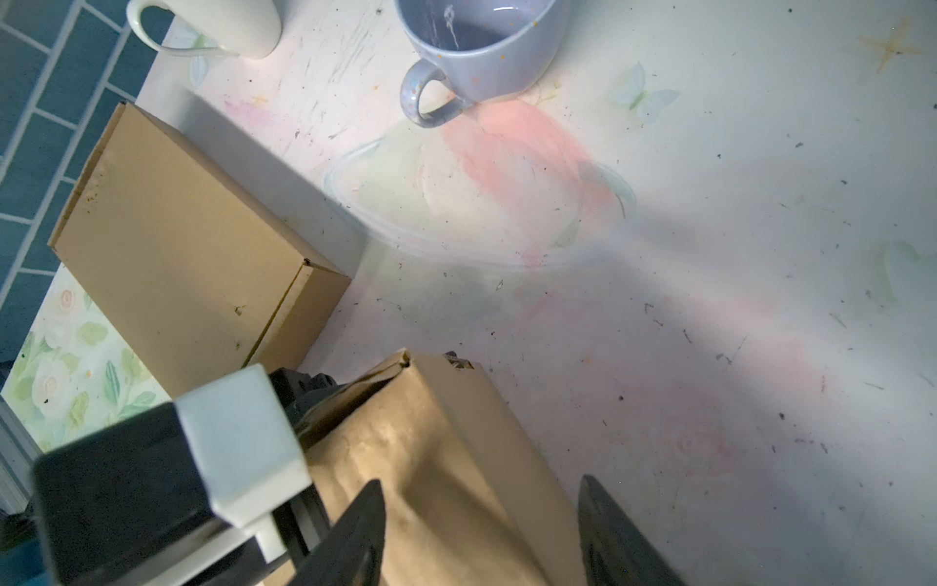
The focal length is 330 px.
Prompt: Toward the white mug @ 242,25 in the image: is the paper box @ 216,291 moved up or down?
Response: up

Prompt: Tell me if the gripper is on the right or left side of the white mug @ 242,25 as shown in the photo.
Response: right

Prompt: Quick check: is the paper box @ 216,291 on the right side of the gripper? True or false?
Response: false

